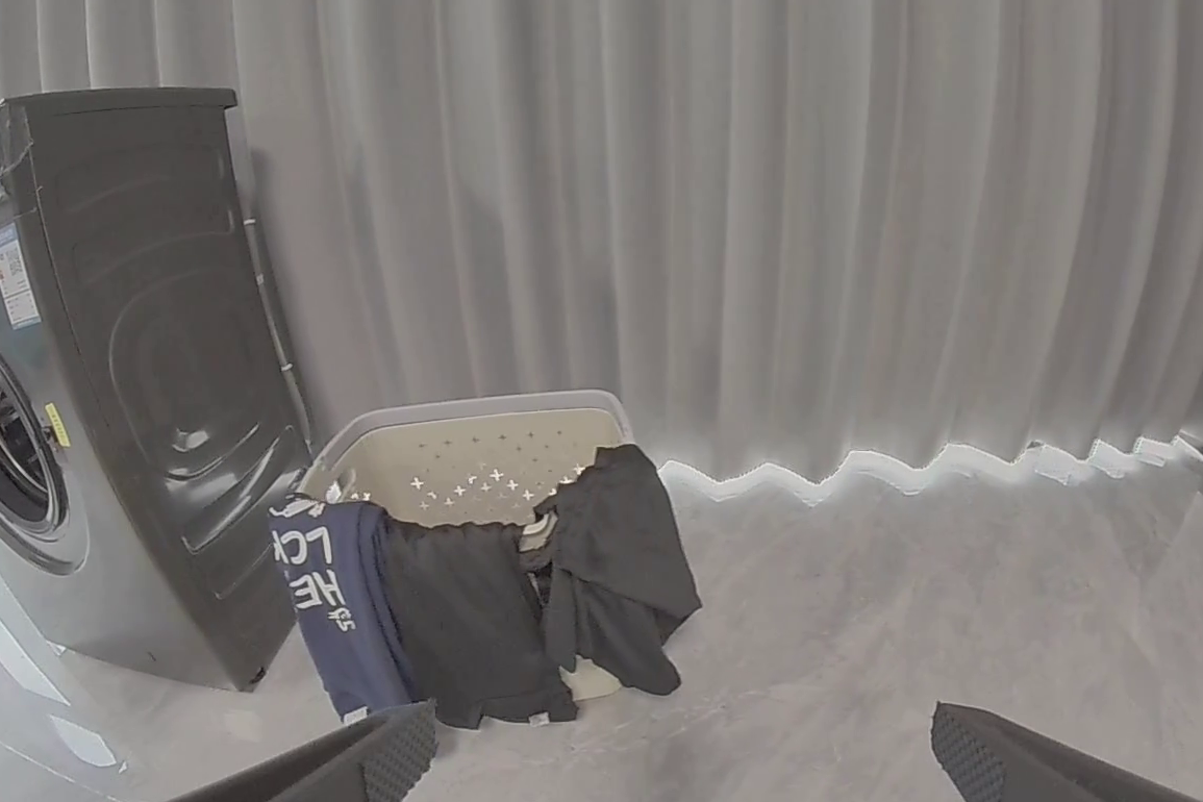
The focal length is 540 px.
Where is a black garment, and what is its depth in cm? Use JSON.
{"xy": [623, 591], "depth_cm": 51.4}
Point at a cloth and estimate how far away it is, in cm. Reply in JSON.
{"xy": [325, 547], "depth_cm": 47.4}
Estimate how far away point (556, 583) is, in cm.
51.9
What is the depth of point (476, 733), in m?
0.647
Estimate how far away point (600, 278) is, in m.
0.938
